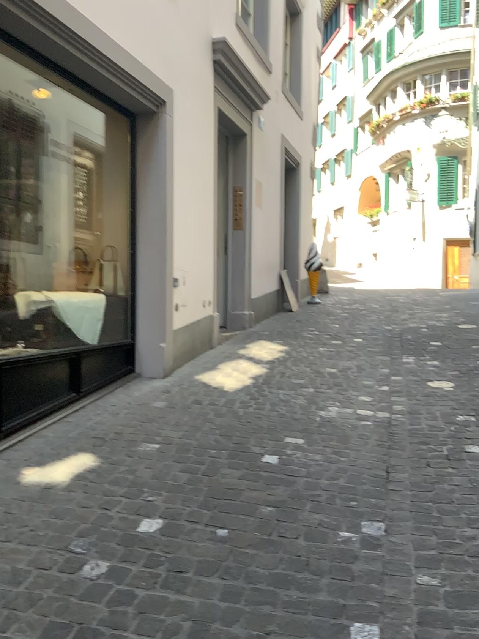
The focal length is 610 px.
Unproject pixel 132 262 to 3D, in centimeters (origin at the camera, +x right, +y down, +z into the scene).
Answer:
(-88, -46, 499)

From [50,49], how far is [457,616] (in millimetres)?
3486

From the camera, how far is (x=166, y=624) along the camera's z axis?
1.88m

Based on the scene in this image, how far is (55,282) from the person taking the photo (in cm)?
465

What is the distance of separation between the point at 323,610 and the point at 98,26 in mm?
3350

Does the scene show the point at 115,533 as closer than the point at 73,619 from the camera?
No

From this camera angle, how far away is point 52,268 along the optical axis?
4659mm

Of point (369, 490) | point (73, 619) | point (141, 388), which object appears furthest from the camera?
point (141, 388)

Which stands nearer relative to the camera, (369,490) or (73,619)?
(73,619)

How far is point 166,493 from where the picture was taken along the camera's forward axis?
275cm

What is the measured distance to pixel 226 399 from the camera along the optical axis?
163 inches

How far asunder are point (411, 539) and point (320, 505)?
426 mm

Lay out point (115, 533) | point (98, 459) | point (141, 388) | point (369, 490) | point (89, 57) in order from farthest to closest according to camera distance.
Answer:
point (141, 388), point (89, 57), point (98, 459), point (369, 490), point (115, 533)

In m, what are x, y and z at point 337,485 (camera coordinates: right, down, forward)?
(0.46, 0.77, 2.84)

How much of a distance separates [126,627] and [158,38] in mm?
4123

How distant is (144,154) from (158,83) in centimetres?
57

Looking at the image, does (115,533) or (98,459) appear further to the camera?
(98,459)

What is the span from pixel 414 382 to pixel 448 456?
141 centimetres

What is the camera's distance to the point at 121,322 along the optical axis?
491cm

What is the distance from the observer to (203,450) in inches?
128

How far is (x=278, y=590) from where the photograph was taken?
2.05m

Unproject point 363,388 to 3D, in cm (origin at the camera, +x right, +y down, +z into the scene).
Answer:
(90, 50, 440)

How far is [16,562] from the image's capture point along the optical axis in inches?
86.8
